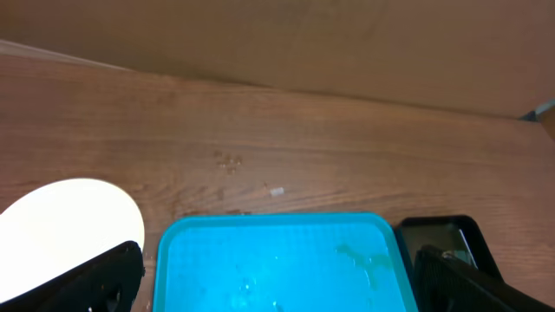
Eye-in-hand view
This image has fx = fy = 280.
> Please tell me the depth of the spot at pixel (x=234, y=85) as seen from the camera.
Around 24.8 inches
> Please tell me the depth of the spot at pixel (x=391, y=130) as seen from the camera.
Around 27.5 inches
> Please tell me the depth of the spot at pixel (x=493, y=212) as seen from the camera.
Around 25.6 inches
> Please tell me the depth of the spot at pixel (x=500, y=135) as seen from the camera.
Around 32.2 inches
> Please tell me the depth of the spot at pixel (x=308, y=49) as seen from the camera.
Around 22.2 inches
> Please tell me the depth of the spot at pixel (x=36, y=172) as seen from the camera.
Around 16.9 inches
